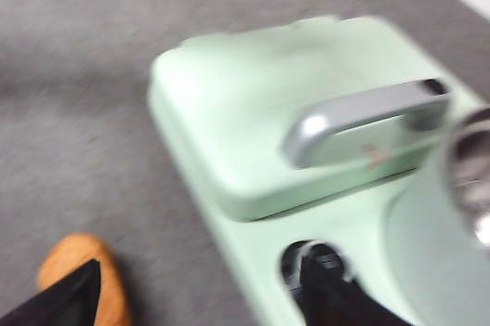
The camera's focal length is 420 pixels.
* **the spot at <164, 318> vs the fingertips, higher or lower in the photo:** Lower.
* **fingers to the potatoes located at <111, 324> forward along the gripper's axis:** 4 inches.
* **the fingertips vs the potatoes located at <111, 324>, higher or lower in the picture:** Higher.
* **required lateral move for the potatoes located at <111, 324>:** Left.
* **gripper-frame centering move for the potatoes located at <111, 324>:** 2 inches to the left / 5 inches down.
